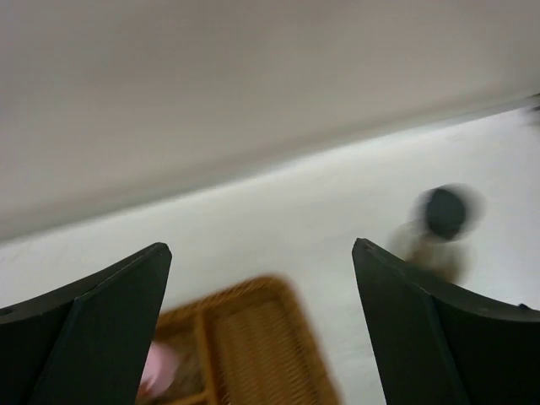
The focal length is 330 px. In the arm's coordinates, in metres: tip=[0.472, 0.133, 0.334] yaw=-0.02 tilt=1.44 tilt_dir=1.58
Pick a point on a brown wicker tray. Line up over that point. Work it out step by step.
Brown wicker tray: pixel (259, 356)
Going straight down, the gripper lands at: (330, 353)
Gap right in the picture ≈ -0.087 m
Gap up in the picture ≈ -0.002 m
Picture right, in the arm's axes = (cos(yaw), sin(yaw)) = (cos(-0.02), sin(-0.02)) = (1.000, -0.020)
Picture up, in the arm's axes = (-sin(yaw), cos(yaw)) = (0.020, 1.000)
Move = gap right · picture right + gap up · picture up = -0.087 · (1.000, -0.020) + (-0.002) · (0.020, 1.000) = (-0.087, 0.000) m
Goal = tip + move = (0.472, 0.133) + (-0.087, 0.000) = (0.385, 0.133) m
Length of the move = √((-0.087)² + 0.000²) = 0.087 m
Lined up already (within 0.02 m)? 0.087 ≥ 0.02, so no
